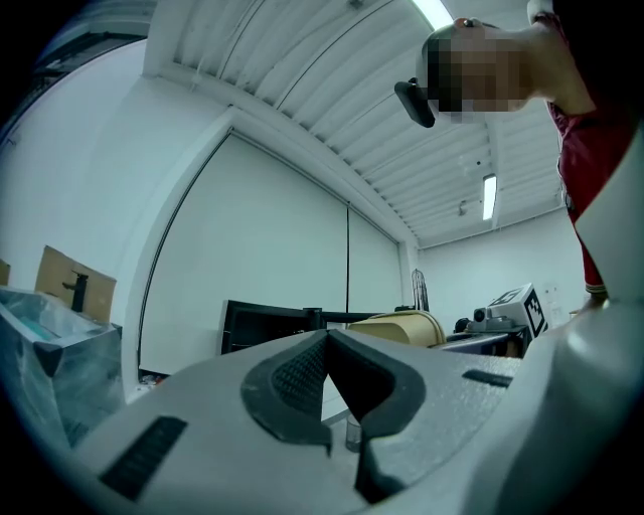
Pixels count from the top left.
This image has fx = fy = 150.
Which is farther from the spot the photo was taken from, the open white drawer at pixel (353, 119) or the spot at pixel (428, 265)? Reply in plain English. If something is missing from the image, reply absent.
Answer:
absent
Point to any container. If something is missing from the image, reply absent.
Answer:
(401, 327)
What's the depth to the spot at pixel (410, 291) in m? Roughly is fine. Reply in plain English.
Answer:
Along the camera's viewing axis, the spot at pixel (410, 291) is 2.8 m out.
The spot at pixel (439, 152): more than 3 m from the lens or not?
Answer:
No
